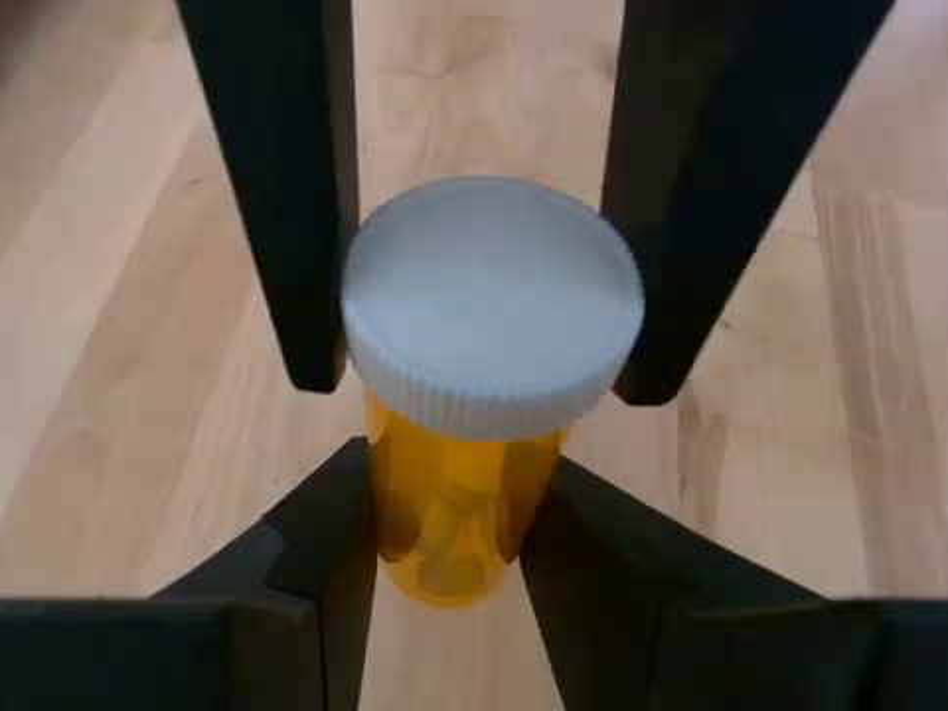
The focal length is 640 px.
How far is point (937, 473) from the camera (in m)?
0.175
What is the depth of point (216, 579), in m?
0.062
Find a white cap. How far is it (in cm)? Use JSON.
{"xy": [492, 299], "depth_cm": 5.3}
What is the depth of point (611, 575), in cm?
6.7
